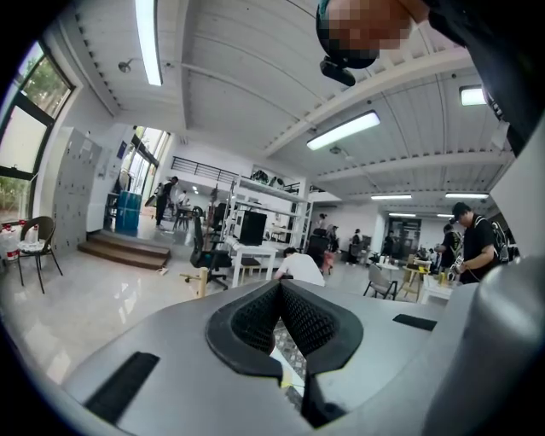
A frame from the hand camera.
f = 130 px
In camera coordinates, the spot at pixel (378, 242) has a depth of 4.42 meters.
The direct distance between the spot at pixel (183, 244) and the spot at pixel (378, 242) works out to 6.86 meters.
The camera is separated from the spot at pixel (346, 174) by 2.90 meters.
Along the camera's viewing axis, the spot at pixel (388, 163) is 2.00 meters out.
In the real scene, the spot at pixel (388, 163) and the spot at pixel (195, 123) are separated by 4.06 meters, point to point.
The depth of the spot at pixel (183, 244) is 2.90 meters.
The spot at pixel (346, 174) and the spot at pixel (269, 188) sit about 2.02 meters from each other.
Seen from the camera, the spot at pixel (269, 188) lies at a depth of 2.61 meters.
